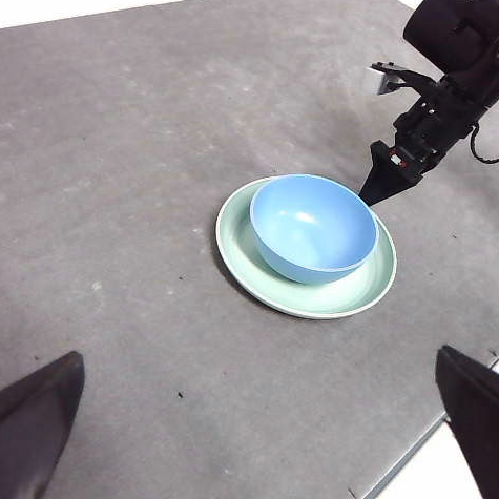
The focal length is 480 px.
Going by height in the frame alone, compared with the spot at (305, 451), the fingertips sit higher.
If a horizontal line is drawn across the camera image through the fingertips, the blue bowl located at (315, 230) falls above it.
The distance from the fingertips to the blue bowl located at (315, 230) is 42.6 centimeters.
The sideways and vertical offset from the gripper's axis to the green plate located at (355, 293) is 9.8 centimeters right and 15.2 centimeters down.
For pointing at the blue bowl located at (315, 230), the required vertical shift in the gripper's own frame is down.
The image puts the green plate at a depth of 50.6 centimeters.
